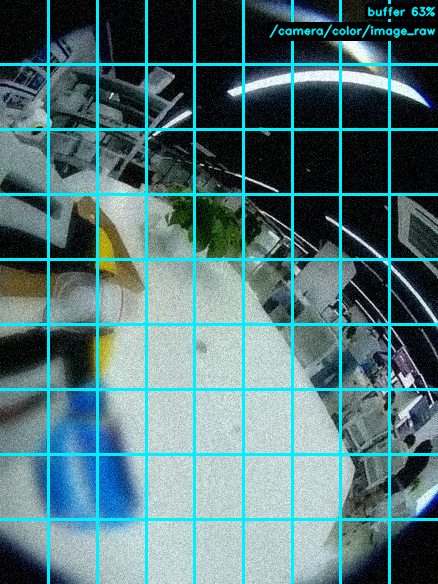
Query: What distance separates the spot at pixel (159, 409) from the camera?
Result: around 270 millimetres
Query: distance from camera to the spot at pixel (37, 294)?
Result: around 246 millimetres
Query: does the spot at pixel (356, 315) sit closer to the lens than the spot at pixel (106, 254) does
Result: nope
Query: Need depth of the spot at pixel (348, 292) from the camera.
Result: around 4607 millimetres
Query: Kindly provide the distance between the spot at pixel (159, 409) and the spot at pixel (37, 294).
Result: around 292 millimetres
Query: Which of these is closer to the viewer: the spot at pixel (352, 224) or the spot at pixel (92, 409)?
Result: the spot at pixel (92, 409)
